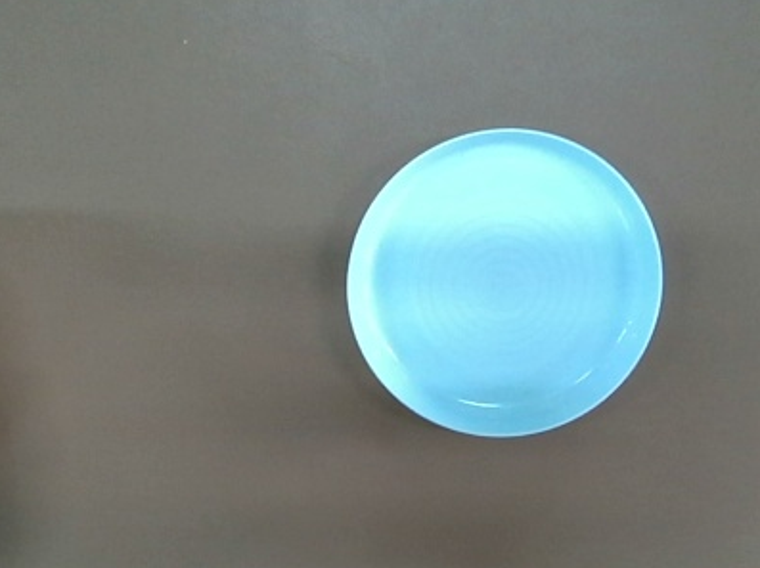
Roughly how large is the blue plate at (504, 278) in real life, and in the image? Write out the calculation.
Actual size ~ 18.6 cm
Edges: (347, 283), (663, 283)
Size in pixels = 663 - 347 = 316 px
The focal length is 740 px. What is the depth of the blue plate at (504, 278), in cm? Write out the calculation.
Distance from the camera = focal length * actual size / size in pixels = 740 * 18.6 / 316 = 43.6 cm
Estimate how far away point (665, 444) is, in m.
0.486
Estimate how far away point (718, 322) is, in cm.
45.8
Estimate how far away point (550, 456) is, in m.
0.490
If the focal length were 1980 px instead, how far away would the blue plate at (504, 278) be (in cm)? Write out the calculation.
Distance from the camera = focal length * actual size / size in pixels = 1980 * 18.6 / 316 = 116.5 cm
